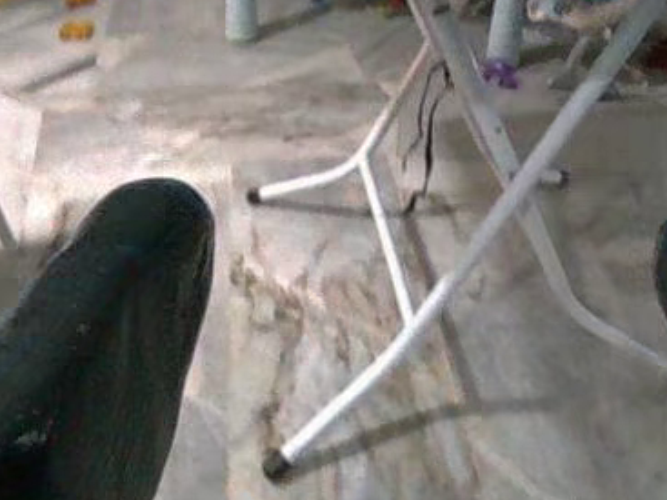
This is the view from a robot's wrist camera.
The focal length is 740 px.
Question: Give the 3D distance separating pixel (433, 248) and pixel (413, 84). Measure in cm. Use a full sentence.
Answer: The direct distance between pixel (433, 248) and pixel (413, 84) works out to 27.6cm.

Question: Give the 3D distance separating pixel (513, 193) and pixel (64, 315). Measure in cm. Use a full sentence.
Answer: The direct distance between pixel (513, 193) and pixel (64, 315) works out to 74.0cm.

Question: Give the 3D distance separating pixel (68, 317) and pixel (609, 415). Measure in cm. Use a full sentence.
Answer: The direct distance between pixel (68, 317) and pixel (609, 415) works out to 100.7cm.

